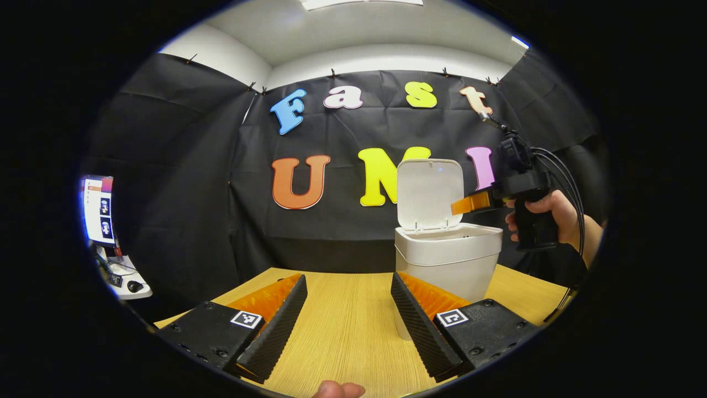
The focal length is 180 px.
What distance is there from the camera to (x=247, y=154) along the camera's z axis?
77.5 cm

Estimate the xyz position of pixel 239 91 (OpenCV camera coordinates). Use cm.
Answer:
(-68.0, -75.7, 70.7)

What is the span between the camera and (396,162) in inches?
29.56

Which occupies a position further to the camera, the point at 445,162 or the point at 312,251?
the point at 312,251

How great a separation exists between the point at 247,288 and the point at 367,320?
16.75 inches

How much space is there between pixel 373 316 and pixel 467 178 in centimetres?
71.9

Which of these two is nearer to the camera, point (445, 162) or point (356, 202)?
point (445, 162)

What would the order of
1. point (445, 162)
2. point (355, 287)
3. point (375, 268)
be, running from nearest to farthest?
point (445, 162)
point (355, 287)
point (375, 268)

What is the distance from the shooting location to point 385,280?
2.010 feet

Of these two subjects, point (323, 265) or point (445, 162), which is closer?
point (445, 162)

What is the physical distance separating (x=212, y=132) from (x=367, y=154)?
793 millimetres

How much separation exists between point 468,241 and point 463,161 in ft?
2.120

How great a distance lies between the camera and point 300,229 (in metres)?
0.750

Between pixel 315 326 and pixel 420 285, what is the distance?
36.6 centimetres

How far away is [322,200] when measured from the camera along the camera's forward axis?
2.508 feet

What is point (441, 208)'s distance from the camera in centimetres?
40.0

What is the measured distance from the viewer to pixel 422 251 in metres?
0.234

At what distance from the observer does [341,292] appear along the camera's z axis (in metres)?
0.524

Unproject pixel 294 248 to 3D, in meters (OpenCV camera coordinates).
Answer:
(-0.262, 0.242, 0.743)

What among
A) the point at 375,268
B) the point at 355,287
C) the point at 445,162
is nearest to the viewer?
the point at 445,162

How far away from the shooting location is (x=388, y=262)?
0.712m

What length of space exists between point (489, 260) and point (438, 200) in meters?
0.219

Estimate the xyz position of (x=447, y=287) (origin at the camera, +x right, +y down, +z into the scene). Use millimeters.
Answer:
(152, 155, 221)
